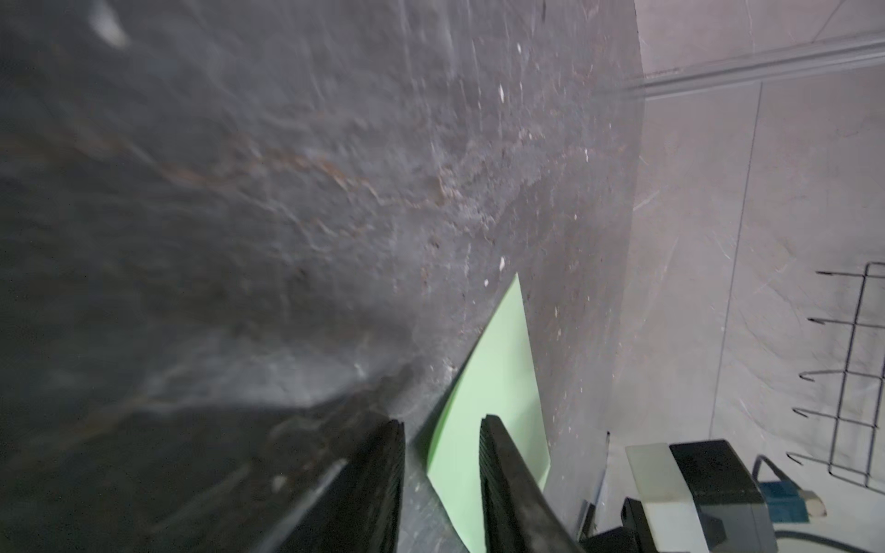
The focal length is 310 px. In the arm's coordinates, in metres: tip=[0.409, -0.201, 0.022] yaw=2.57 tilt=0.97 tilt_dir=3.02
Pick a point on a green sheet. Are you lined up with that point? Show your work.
Green sheet: at (496, 386)
Where the gripper would land, going straight down: (407, 425)
Gap right in the image ≈ 0.066 m
Gap up in the image ≈ -0.014 m, ignoring height (the point only appears above the landing spot because of the viewpoint)
Image right, in the arm's axes = (cos(yaw), sin(yaw)) = (cos(2.57), sin(2.57)) = (-0.841, 0.541)
Image up, in the arm's axes = (-sin(yaw), cos(yaw)) = (-0.541, -0.841)
Move = gap right × image right + gap up × image up = 0.066 × (-0.841, 0.541) + (-0.014) × (-0.541, -0.841) = (-0.048, 0.047) m
New position = tip + move = (0.409, -0.201) + (-0.048, 0.047) = (0.361, -0.154) m
Length of the move = √((-0.048)² + 0.047²) = 0.067 m
Lined up (within 0.02 m)? 0.067 ≥ 0.02, so no
